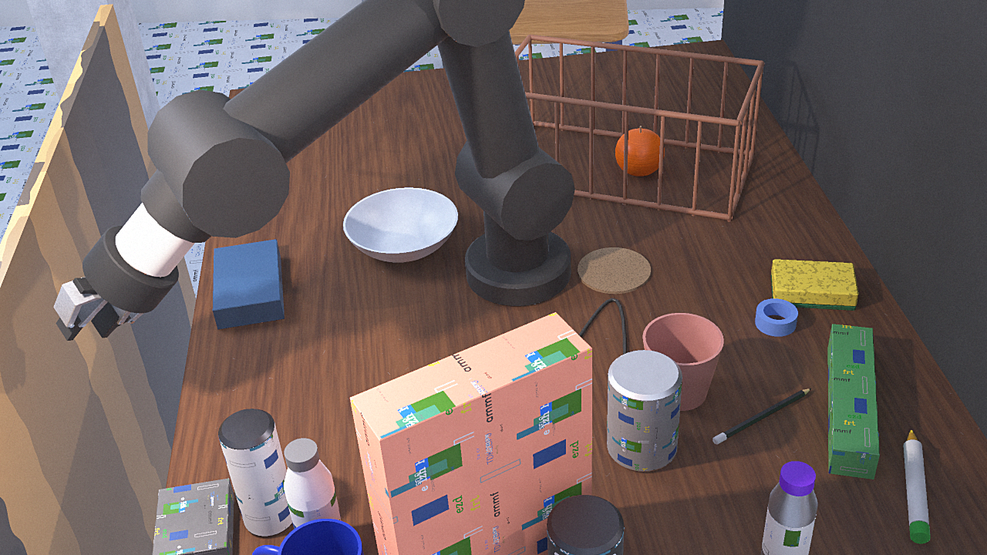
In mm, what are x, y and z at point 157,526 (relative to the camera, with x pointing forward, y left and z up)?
(1076, 332, -246)

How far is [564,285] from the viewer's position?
4.517 feet

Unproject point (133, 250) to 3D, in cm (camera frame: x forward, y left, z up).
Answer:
(104.9, 34.7, 2.6)

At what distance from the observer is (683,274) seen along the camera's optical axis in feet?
4.57

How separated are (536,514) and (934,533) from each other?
397 millimetres

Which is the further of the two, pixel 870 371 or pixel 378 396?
pixel 870 371

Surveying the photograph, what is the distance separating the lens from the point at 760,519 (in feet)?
3.53

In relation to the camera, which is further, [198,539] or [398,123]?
[398,123]

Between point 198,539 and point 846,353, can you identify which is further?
point 846,353

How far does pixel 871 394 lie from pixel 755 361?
0.15 meters

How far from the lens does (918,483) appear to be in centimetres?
107.8

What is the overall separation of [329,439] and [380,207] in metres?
0.42

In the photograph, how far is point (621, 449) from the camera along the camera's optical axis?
1122 millimetres

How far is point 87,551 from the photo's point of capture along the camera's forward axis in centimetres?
134.8

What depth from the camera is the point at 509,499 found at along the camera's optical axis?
94.2 cm

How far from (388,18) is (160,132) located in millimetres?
245

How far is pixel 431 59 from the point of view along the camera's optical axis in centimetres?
351.6
